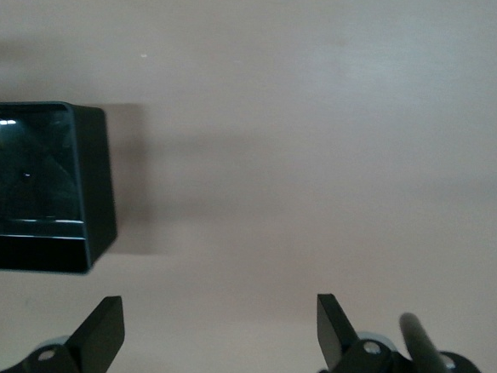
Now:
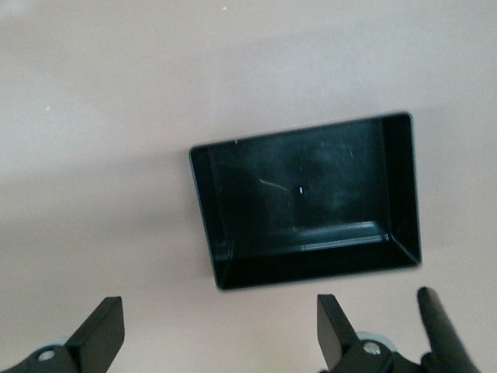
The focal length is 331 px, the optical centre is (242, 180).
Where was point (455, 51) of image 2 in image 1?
out of view
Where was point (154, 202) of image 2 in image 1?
[256, 185]
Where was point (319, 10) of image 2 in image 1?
out of view
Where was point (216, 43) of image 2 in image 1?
out of view
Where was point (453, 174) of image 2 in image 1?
out of view
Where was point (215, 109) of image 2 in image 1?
[353, 79]
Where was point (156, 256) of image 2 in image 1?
[246, 250]
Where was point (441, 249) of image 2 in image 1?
out of view
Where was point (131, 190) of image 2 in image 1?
[230, 167]
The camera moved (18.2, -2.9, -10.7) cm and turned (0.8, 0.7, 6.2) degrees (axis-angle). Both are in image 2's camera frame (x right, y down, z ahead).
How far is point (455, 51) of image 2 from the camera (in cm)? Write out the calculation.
Match in image 1: out of view, so can't triangulate
Estimated depth ≈ 52.2 cm
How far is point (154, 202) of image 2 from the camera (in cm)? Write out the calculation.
Match in image 1: (256, 185)
Lens distortion: small
With the camera's turn undone = (256, 185) rotated by (-0.8, -0.7, -6.2) degrees = (253, 188)
Shift in x = 253 − 154 = 99 px
Pixels from centre = 253 − 242 = 11 px
Depth = (focal length × move right − pixels from centre × move ahead) / shift = (331 × 18.2 − 11 × (-10.7)) / 99 = (6024.2 − (-117.7)) / 99 = 6141.9 / 99 = 62.0 cm
